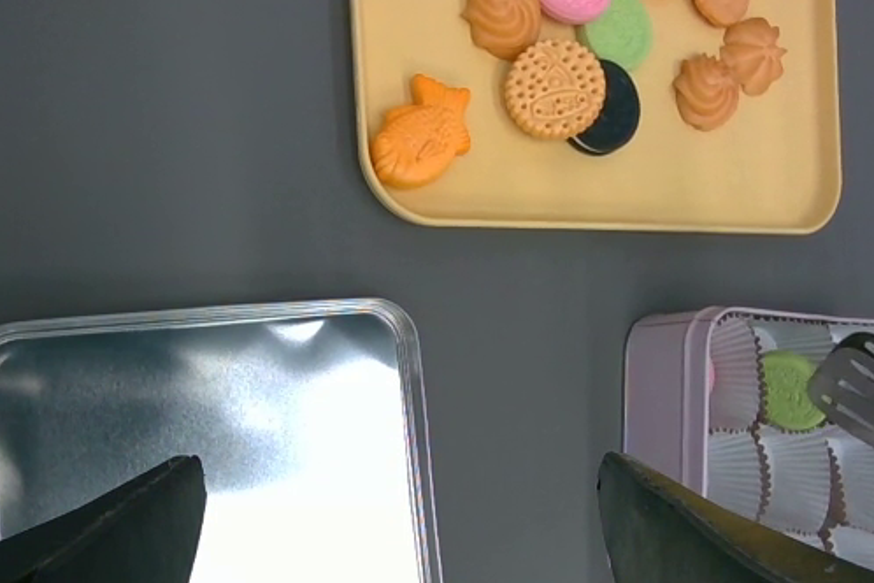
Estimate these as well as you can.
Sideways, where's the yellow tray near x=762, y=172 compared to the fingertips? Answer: Right by 21.5 centimeters
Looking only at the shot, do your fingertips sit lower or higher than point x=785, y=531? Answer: Higher
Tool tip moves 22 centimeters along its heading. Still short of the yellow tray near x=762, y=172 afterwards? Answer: Yes
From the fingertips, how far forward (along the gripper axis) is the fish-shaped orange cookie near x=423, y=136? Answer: Approx. 20.1 centimeters
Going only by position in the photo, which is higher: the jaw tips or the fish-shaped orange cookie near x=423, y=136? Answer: The fish-shaped orange cookie near x=423, y=136
